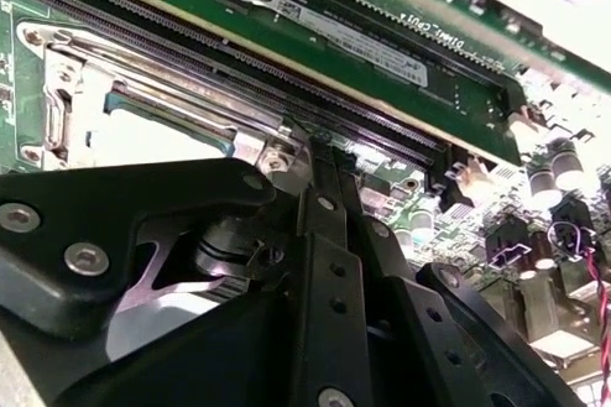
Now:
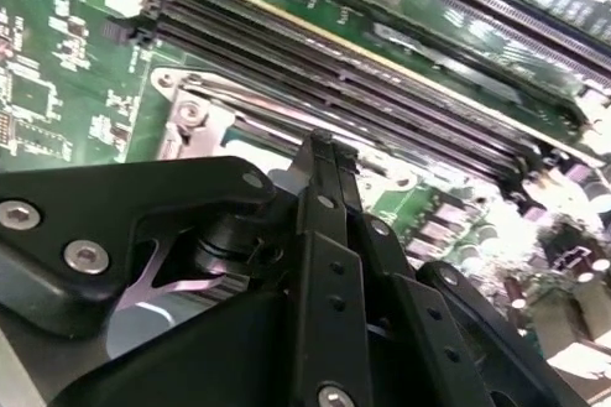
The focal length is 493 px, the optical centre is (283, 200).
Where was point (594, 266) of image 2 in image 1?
[537, 264]
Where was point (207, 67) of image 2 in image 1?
[76, 23]
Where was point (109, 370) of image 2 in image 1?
on the gripper
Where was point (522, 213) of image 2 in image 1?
[444, 209]
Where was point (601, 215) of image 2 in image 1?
[550, 209]
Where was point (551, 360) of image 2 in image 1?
hidden
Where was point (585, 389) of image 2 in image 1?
hidden
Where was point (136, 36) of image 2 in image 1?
out of view
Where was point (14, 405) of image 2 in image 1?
on the gripper
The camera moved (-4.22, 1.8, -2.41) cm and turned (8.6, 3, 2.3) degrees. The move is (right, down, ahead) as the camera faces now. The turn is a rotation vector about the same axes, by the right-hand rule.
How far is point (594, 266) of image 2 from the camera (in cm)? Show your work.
Match in image 1: (537, 264)
Lens distortion: small
Corrected for the turn = (537, 264) rotated by (-8.6, -3, -2.3) degrees = (516, 329)
Parallax in x = 516 − 594 = -78 px
Pixels from centre = 516 − 283 = 233 px
Depth = (focal length × move right − pixels from centre × move ahead) / parallax = (493 × (-4.22) − 233 × (-2.41)) / (-78) = (-2080.46 − (-561.53)) / (-78) = -1518.93 / (-78) = 19.5 cm
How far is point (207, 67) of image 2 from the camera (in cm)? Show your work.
Match in image 1: (76, 23)
Lens distortion: small
Corrected for the turn = (76, 23) rotated by (-8.6, -3, -2.3) degrees = (49, 108)
Parallax in x = 49 − 207 = -158 px
Pixels from centre = 49 − 283 = -234 px
Depth = (focal length × move right − pixels from centre × move ahead) / parallax = (493 × (-4.22) − (-234) × (-2.41)) / (-158) = (-2080.46 − 563.94) / (-158) = -2644.4 / (-158) = 16.7 cm
